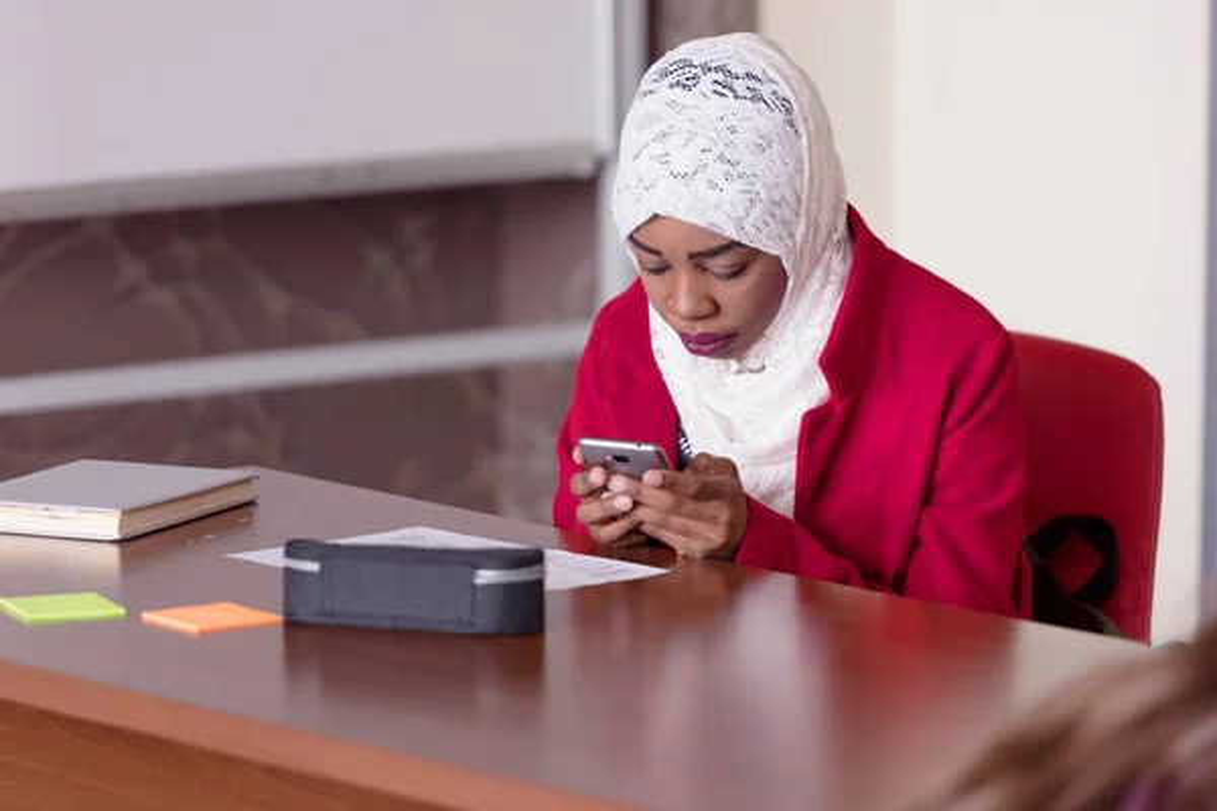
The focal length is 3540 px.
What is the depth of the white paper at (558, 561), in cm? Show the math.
Edge pixels: (273, 547), (650, 577)
True size ≈ 33.9 cm
Size in the image = √((650 − 273)² + (577 − 547)²) = 378 px
Depth = focal length × true size ÷ size in the image = 3540 × 33.9 ÷ 378 = 317.5 cm
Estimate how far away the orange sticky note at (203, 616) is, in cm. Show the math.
Edge pixels: (148, 625), (271, 612)
True size ≈ 10.3 cm
Size in the image = √((271 − 148)² + (625 − 612)²) = 124 px
Depth = focal length × true size ÷ size in the image = 3540 × 10.3 ÷ 124 = 294.0 cm
